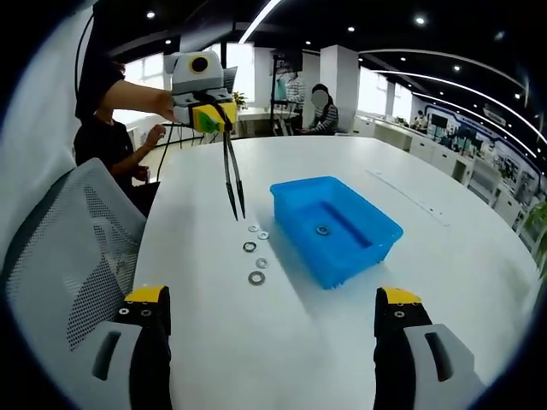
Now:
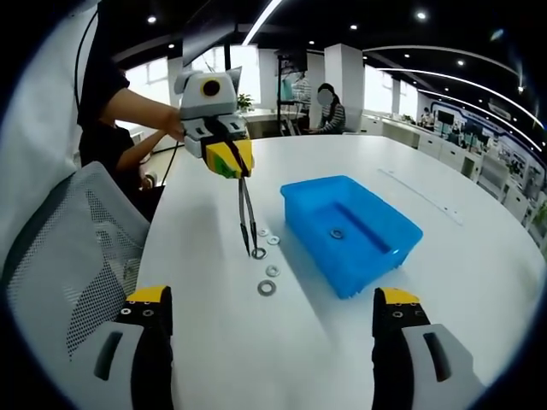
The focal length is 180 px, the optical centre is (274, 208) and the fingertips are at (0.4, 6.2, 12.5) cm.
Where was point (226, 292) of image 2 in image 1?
[219, 282]
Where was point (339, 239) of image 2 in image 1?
[325, 235]
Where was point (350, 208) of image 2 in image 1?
[336, 207]
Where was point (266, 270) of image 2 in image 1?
[256, 262]
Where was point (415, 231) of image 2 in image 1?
[396, 228]
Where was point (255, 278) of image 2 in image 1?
[245, 269]
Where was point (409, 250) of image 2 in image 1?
[390, 247]
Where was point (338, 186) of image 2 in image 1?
[324, 186]
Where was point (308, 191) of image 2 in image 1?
[296, 190]
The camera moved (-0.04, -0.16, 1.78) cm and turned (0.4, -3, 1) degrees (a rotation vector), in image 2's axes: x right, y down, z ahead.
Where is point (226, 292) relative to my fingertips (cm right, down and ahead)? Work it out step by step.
In image 1: (219, 282)
Lens distortion: small
Without the rotation = (219, 282) rotated by (-0.4, 3, -1) degrees = (230, 283)
Parallax in y = 283 - 292 = -9 px, too small to triangulate
Depth ≈ 17.1 cm
Right of the camera ≈ -5.2 cm
Down from the camera ≈ 8.9 cm
Offset = (right, down, depth) - fingertips = (-5.2, 8.9, 17.1) - (0.4, 6.2, 12.5) = (-5.6, 2.7, 4.6) cm
Between the fingers? no
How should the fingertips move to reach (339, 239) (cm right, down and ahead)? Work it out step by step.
In image 1: (325, 235)
Lens distortion: small
Without the rotation = (325, 235) rotated by (-0.4, 3, -1) degrees = (336, 236)
Parallax in x = 336 - 339 = -3 px, too small to triangulate
Depth ≈ 23.0 cm
Right of the camera ≈ 8.7 cm
Down from the camera ≈ 4.2 cm
Offset = (right, down, depth) - fingertips = (8.7, 4.2, 23.0) - (0.4, 6.2, 12.5) = (8.3, -2.0, 10.5) cm
Between the fingers? no
